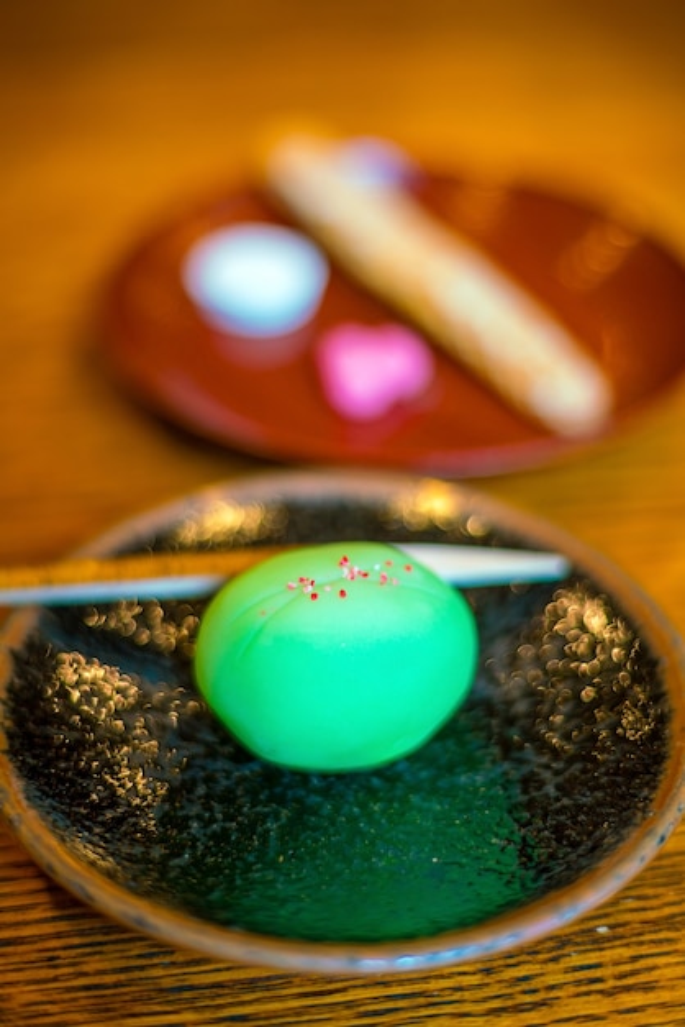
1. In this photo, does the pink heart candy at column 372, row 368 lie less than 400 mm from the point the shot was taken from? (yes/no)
yes
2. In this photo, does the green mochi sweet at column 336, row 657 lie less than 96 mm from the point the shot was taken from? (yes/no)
no
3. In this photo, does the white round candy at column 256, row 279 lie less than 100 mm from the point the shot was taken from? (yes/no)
no
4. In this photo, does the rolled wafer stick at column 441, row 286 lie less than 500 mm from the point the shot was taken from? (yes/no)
yes
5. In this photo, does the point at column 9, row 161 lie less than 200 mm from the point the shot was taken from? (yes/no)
no
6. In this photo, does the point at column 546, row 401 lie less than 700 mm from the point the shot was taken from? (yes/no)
yes
